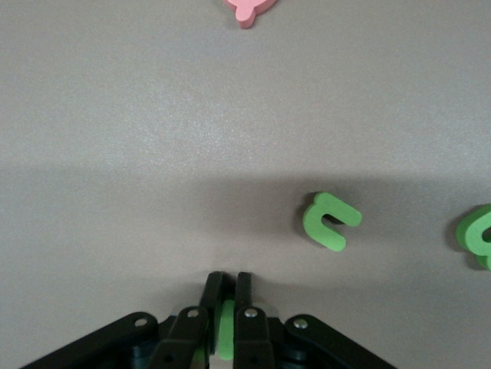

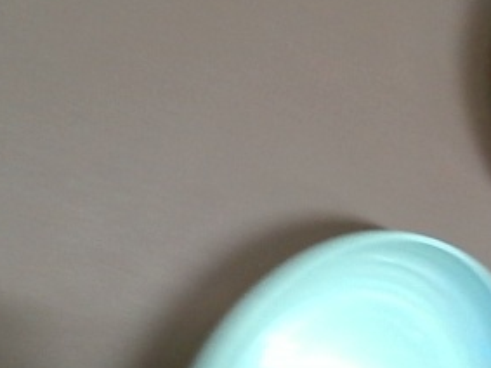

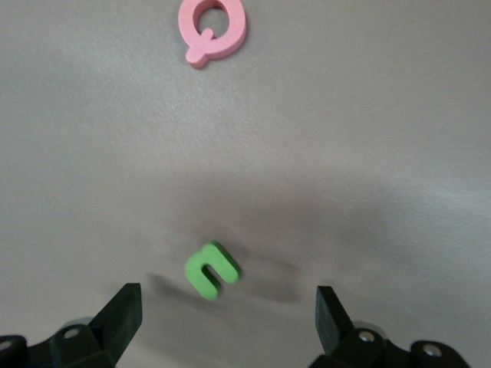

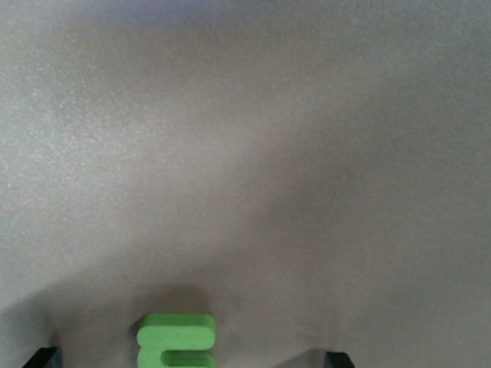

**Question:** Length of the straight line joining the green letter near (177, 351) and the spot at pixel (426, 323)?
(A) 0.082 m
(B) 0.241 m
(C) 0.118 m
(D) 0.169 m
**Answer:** A

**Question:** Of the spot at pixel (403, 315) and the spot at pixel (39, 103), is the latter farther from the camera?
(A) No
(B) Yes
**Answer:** A

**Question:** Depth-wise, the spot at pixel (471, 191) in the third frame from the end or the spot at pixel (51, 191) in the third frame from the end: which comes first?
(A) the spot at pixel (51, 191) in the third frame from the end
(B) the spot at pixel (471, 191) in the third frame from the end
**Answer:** A

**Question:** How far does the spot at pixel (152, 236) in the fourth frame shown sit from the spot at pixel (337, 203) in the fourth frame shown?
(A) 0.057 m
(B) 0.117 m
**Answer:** A

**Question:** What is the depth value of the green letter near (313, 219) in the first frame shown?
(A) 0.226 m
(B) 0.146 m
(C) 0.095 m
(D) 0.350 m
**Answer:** B

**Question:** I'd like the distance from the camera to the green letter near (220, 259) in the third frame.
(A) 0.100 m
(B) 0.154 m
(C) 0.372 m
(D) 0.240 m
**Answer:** B

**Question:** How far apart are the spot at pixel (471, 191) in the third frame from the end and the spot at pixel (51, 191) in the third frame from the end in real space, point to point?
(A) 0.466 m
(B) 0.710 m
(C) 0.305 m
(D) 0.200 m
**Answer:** D

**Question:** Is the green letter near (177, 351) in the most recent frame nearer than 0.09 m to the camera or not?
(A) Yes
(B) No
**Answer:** B

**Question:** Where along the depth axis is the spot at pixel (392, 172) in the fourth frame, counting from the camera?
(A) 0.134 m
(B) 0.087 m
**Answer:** A

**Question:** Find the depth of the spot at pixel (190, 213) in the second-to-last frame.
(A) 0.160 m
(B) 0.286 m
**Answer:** A

